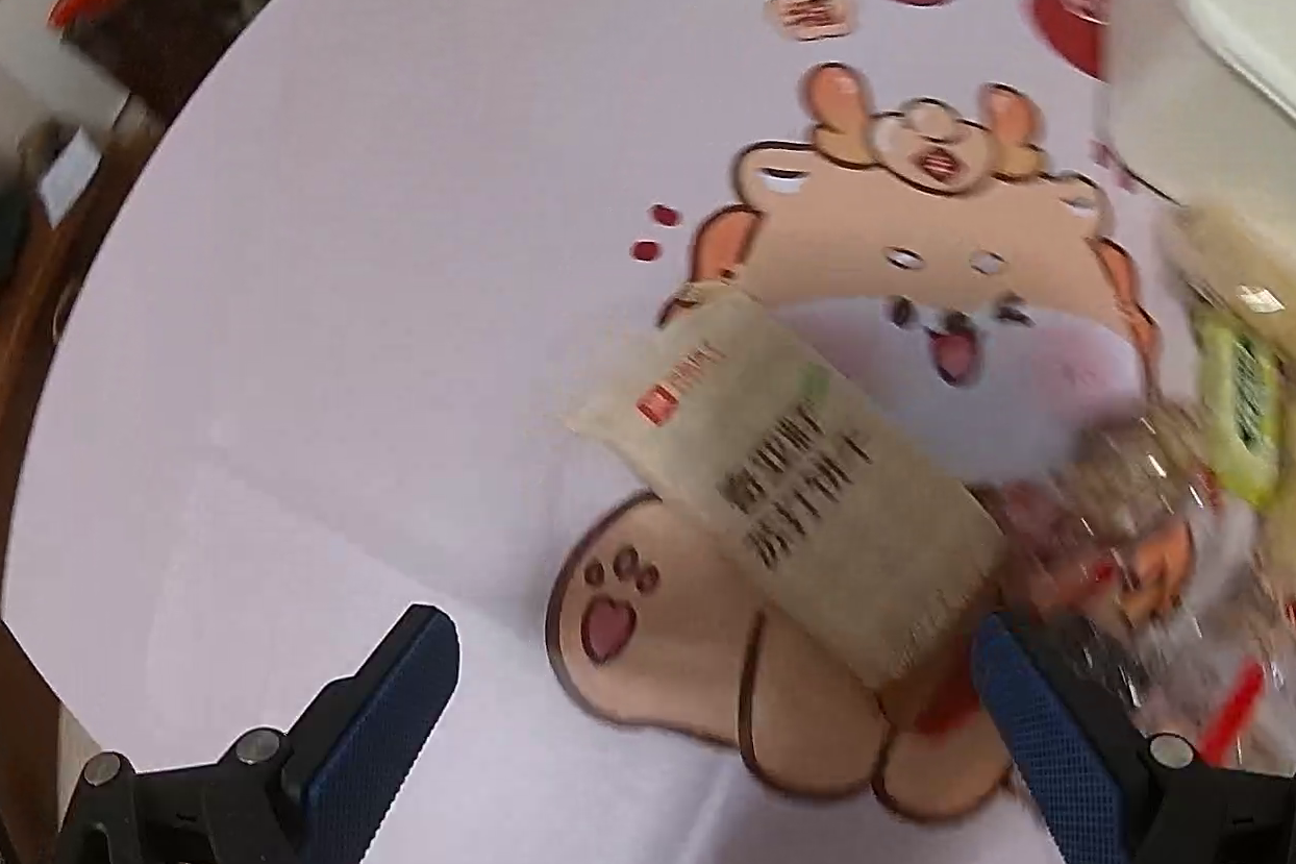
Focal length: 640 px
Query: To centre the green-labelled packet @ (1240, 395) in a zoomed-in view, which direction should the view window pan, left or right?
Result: right
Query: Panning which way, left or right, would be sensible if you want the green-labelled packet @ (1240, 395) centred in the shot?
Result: right
